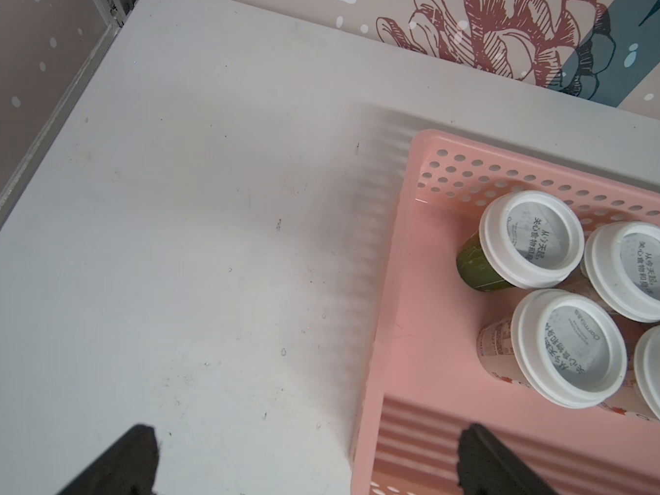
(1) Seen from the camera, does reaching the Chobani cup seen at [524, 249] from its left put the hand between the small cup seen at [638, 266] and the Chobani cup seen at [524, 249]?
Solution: No.
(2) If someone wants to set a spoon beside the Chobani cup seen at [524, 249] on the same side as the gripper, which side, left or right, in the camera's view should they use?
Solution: Left.
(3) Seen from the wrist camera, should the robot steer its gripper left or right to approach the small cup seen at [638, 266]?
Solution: Right.
